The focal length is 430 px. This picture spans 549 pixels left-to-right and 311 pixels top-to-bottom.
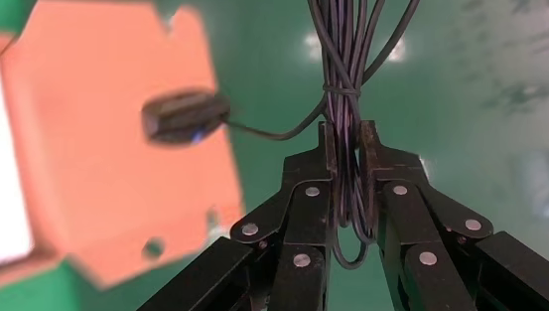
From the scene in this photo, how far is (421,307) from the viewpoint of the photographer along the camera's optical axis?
3.08 inches

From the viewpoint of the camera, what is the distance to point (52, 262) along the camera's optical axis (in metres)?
0.488

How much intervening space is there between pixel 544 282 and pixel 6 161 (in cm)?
54.2

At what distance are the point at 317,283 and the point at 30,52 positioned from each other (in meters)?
0.491

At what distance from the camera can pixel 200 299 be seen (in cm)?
8.4

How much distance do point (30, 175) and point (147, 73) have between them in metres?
0.176

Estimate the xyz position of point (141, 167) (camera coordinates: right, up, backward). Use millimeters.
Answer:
(-158, -14, -543)

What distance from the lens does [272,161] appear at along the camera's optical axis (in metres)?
0.696

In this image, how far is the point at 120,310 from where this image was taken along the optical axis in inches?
22.02

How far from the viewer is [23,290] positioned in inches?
19.46

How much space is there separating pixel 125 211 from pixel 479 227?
48.1cm

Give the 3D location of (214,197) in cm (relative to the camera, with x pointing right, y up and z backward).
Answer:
(-7.9, -5.6, -60.7)

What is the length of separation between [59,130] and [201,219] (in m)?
0.201

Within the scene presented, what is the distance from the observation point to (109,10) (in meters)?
0.542

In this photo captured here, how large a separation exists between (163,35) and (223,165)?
0.638 ft

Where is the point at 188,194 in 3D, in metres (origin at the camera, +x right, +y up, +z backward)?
(-0.110, -0.050, -0.581)

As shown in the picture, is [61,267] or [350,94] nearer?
[350,94]

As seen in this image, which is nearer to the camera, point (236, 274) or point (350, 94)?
point (236, 274)

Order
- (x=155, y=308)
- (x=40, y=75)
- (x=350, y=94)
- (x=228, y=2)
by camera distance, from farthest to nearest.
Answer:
(x=228, y=2) → (x=40, y=75) → (x=350, y=94) → (x=155, y=308)

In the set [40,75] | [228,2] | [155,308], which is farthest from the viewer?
[228,2]

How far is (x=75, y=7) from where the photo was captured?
1.689ft

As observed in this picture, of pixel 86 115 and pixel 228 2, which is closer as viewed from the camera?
pixel 86 115

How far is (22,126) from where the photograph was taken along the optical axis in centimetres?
49.1
